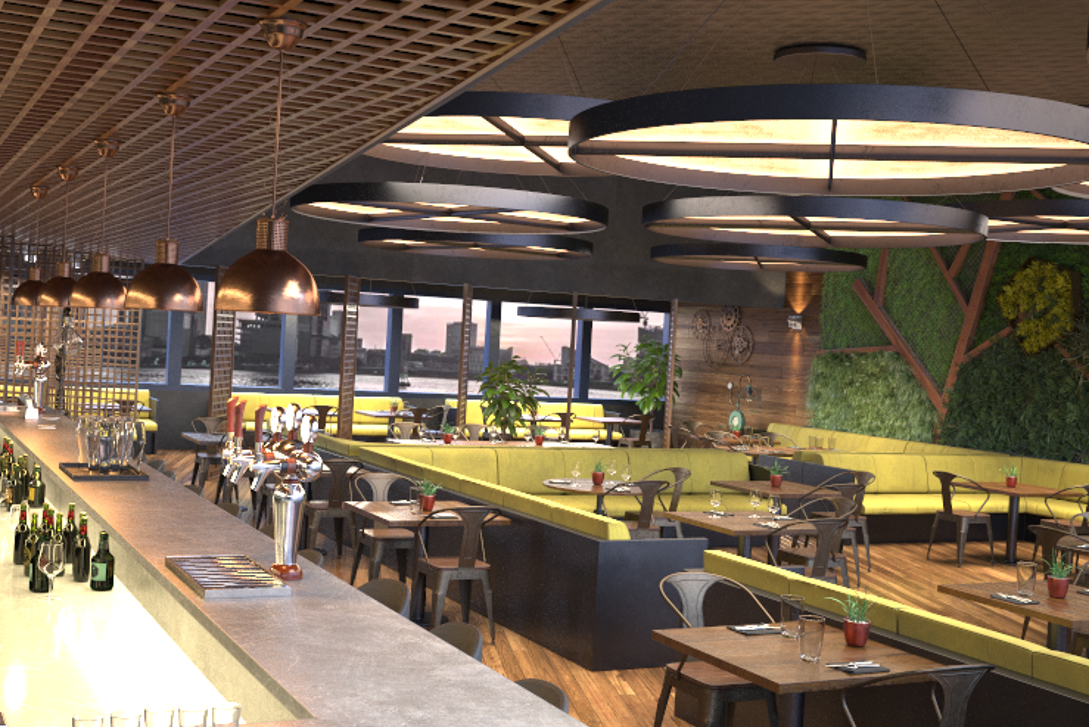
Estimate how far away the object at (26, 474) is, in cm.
733.7
